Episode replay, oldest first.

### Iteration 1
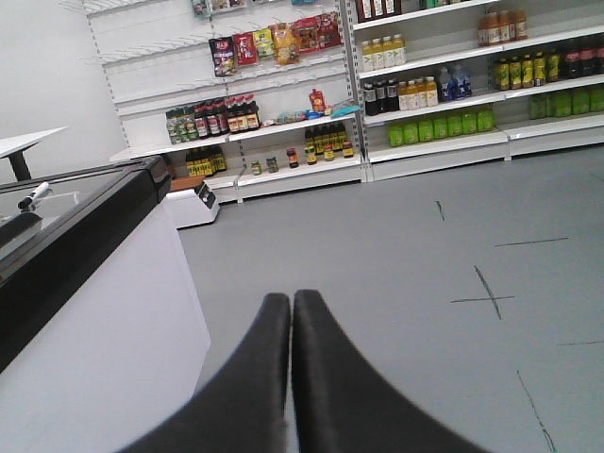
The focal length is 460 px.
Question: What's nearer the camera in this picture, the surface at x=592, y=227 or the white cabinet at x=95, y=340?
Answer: the white cabinet at x=95, y=340

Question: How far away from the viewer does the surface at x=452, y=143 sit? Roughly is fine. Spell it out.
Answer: three hundred twenty-one centimetres


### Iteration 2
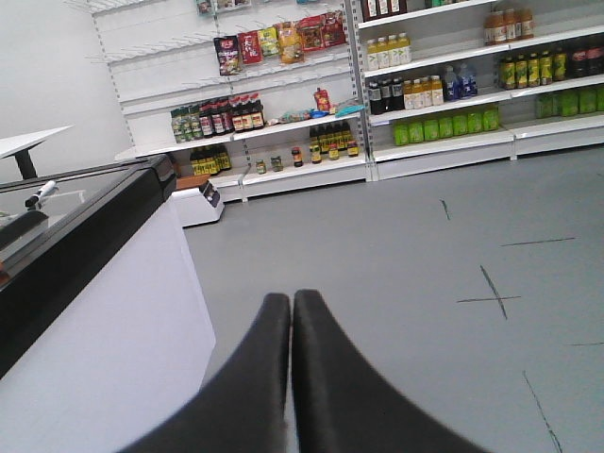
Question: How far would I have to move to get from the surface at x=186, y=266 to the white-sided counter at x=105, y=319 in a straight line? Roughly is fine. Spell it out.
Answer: thirty-seven centimetres


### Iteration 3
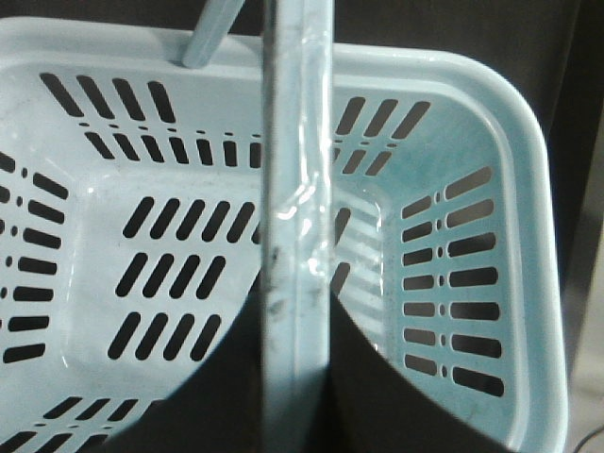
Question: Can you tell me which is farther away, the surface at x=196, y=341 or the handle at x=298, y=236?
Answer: the surface at x=196, y=341

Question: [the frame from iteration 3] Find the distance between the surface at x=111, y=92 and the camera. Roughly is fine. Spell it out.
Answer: twenty-three centimetres

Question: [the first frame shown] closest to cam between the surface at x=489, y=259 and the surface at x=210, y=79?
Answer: the surface at x=489, y=259

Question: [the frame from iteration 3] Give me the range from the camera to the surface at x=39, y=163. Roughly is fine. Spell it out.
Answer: twenty-seven centimetres

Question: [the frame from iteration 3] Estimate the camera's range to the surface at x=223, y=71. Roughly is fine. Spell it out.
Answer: twenty-one centimetres

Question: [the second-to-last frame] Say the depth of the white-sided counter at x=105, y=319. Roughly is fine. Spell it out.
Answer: seventy-four centimetres

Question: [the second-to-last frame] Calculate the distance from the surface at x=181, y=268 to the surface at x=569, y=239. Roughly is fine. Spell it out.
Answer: one hundred seventy-two centimetres

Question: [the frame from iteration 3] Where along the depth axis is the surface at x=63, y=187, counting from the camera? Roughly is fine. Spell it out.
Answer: thirty centimetres

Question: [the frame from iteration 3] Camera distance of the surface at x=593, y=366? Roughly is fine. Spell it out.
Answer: thirty-six centimetres

